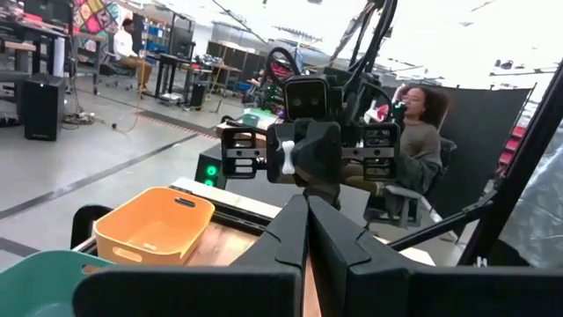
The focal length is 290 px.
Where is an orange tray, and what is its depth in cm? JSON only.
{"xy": [149, 232], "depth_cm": 56.7}
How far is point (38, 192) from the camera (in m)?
2.02
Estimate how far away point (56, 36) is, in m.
3.41
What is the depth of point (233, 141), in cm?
32.4
